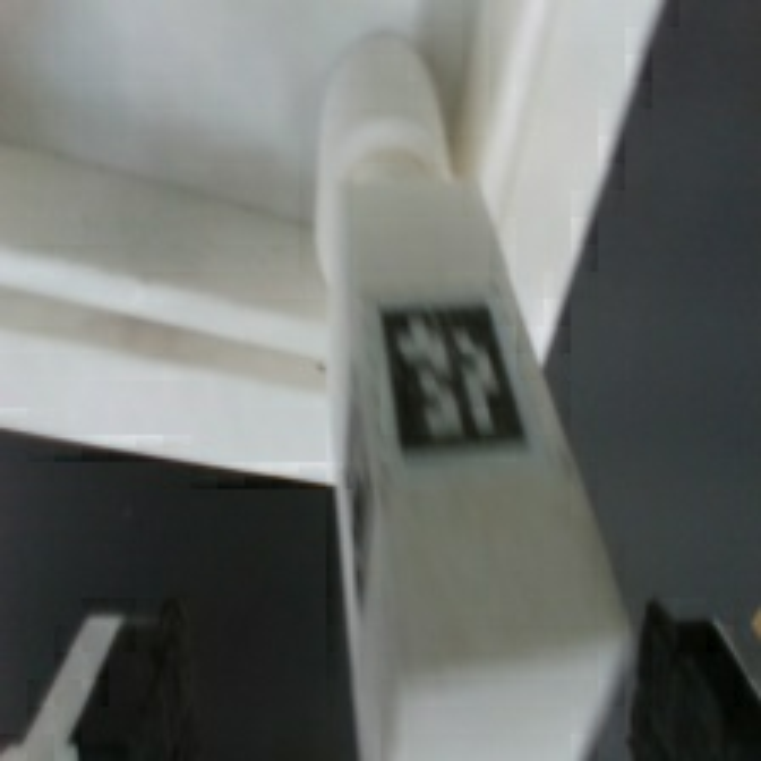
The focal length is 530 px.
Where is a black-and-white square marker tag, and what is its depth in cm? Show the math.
Position in the image: (450, 382)
Edge pixels: (391, 384), (506, 368)
Size in pixels = sqrt((506 - 391)**2 + (384 - 368)**2) = 116 px
Physical size ~ 1.9 cm
Depth = focal length * physical size / size in pixels = 530 * 1.9 / 116 = 8.7 cm
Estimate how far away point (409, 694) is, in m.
0.066
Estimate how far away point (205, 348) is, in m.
0.144
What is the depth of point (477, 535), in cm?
7.5
